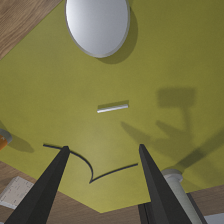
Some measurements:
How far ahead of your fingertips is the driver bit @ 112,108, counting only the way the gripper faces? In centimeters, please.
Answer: 11.7 cm
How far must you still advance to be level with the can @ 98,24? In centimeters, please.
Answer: 9.4 cm
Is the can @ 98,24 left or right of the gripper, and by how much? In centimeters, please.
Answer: Left: 0.8 cm
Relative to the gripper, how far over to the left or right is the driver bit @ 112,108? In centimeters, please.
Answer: Right: 1.2 cm
